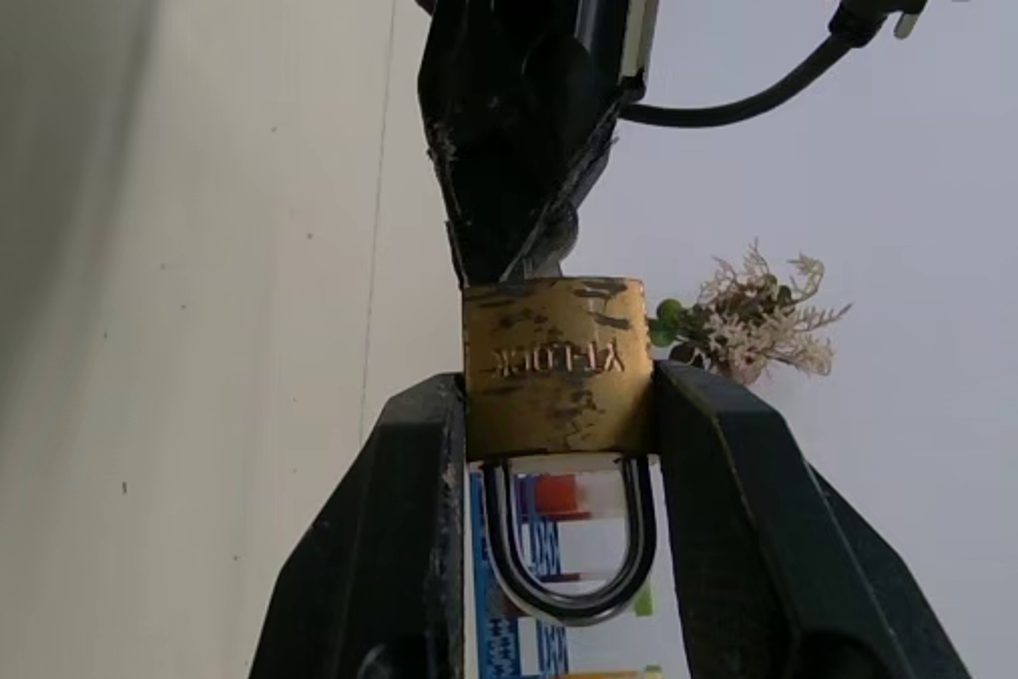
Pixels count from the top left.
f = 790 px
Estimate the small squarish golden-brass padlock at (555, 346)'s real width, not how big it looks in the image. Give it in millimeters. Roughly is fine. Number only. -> 23
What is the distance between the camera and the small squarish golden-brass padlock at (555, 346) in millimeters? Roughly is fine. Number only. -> 98
